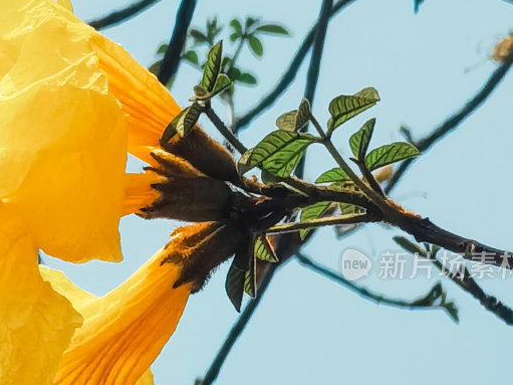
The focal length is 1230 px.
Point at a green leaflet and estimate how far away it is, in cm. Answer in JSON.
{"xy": [390, 155], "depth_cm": 23.0}
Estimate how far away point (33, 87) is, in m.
0.200
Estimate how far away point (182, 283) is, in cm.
24.3
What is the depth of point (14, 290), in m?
0.207
